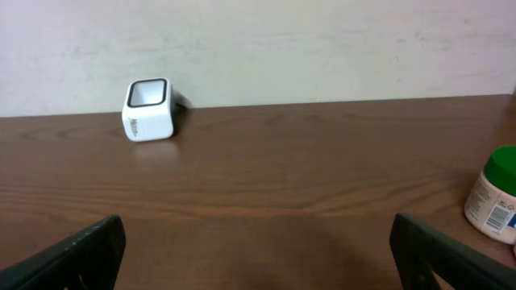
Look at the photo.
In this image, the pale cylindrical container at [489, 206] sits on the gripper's right.
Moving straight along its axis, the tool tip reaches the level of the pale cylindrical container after 143 mm.
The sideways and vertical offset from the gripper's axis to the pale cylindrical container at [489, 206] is 237 mm right and 96 mm down.
